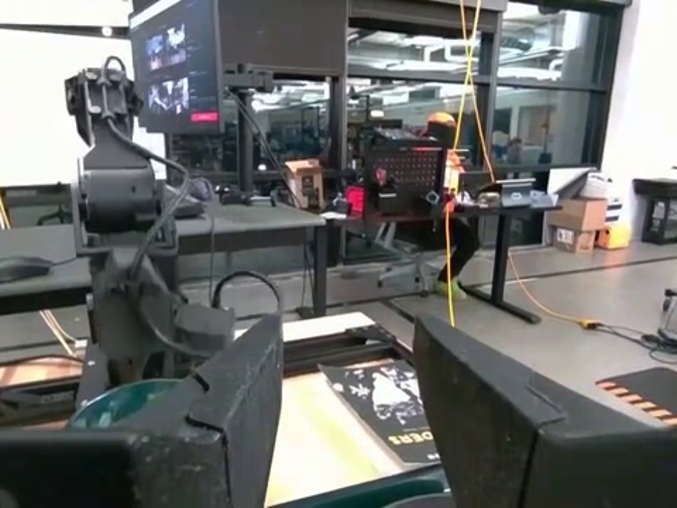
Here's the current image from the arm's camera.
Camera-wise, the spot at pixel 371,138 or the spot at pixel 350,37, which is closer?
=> The spot at pixel 371,138.
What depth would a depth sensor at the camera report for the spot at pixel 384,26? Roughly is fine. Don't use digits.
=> Twelve feet.
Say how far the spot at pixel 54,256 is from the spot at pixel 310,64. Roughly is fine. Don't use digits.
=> Nine feet.
